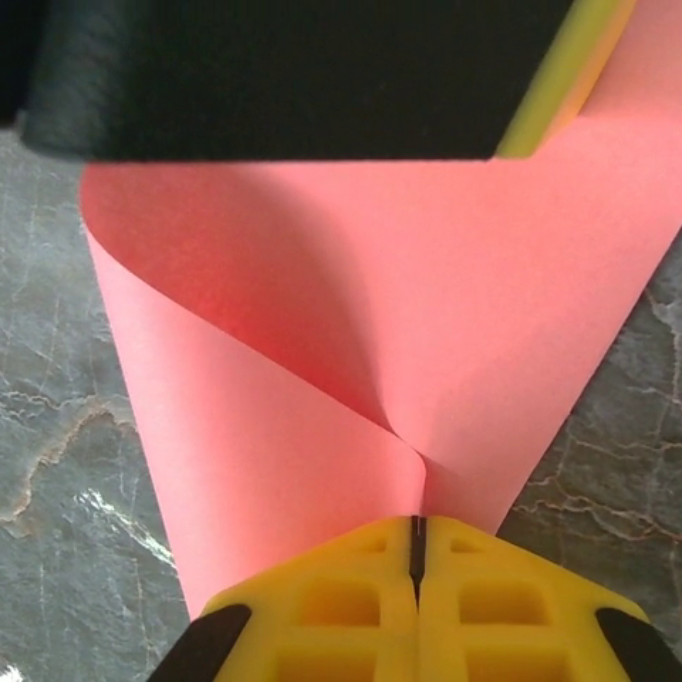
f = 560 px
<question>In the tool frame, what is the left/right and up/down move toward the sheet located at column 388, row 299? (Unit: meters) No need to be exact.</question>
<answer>Left 0.01 meters; up 0.04 meters.</answer>
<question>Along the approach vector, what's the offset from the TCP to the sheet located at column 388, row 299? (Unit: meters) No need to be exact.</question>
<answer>0.02 meters.</answer>
